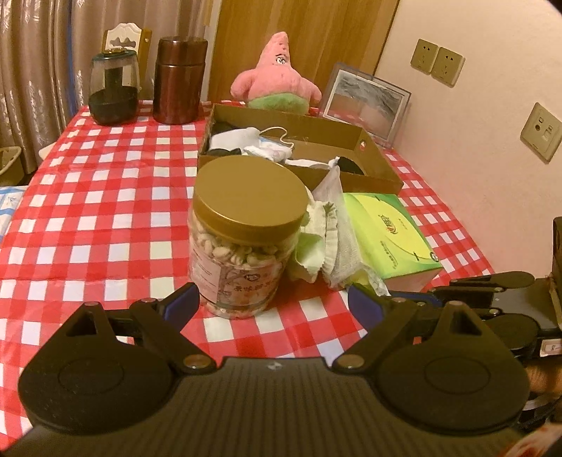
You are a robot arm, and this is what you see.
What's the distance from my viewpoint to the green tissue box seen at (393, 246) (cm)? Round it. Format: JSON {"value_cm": 26}
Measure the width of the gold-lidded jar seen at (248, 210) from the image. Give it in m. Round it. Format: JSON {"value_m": 0.09}
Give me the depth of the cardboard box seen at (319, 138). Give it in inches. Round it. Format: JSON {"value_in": 22}
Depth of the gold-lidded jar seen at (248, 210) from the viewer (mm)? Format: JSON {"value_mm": 186}
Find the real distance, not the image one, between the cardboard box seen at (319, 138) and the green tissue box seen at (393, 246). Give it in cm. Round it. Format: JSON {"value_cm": 38}
